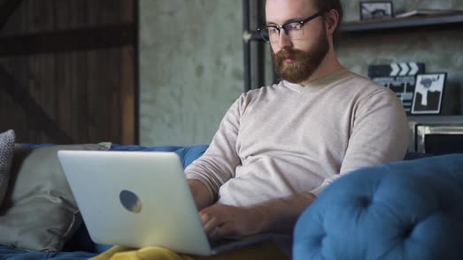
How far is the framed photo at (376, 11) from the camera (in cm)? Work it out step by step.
Opposite edges: (359, 10), (393, 9)
True size ≈ 17.7 cm
Size in pixels = √((393 - 359)² + (10 - 9)²) = 34 px
Focal length ≈ 670 px
Depth = focal length · true size / size in pixels = 670 · 17.7 / 34 = 348.8 cm
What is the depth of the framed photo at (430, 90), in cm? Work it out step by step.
Opposite edges: (431, 73), (425, 114)
True size ≈ 20.7 cm
Size in pixels = √((431 - 425)² + (114 - 73)²) = 41 px
Depth = focal length · true size / size in pixels = 670 · 20.7 / 41 = 338.3 cm
